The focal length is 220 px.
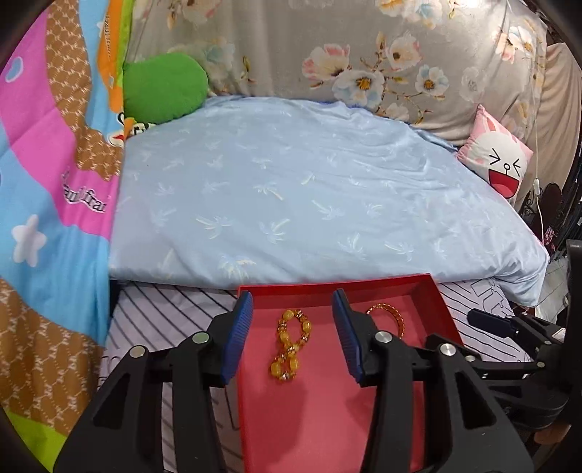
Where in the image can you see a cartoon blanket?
(47, 204)

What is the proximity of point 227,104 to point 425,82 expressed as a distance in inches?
33.21

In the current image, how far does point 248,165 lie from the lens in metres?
0.405

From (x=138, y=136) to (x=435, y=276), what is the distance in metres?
0.770

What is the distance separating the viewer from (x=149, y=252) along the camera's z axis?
23.5 centimetres

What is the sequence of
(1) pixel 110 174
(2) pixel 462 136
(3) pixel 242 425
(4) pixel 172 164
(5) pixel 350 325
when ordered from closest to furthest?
(5) pixel 350 325, (3) pixel 242 425, (1) pixel 110 174, (4) pixel 172 164, (2) pixel 462 136

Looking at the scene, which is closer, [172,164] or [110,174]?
[110,174]

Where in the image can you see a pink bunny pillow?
(500, 167)

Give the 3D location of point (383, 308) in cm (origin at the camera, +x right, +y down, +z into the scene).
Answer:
(12.1, 9.4, 26.5)

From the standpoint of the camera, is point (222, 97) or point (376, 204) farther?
point (222, 97)

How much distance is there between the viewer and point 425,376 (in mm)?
62

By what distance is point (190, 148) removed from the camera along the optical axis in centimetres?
43.8

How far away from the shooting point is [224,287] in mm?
242

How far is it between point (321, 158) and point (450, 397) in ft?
1.577

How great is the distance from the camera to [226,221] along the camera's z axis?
11.45 inches

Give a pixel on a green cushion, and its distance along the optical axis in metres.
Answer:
(164, 87), 0.518 metres

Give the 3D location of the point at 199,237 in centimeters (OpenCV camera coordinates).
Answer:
(-11.4, 0.1, 26.3)

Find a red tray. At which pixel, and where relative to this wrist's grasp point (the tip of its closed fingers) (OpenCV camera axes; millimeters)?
(435, 295), offset (186, 41, 108)

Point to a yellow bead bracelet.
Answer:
(291, 344)

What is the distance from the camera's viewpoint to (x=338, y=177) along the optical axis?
417 mm

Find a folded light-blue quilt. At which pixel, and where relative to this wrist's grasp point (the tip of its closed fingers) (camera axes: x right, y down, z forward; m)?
(309, 197), offset (0.030, -0.099, 0.228)

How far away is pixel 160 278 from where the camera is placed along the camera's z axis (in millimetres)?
226

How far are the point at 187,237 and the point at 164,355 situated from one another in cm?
21.2
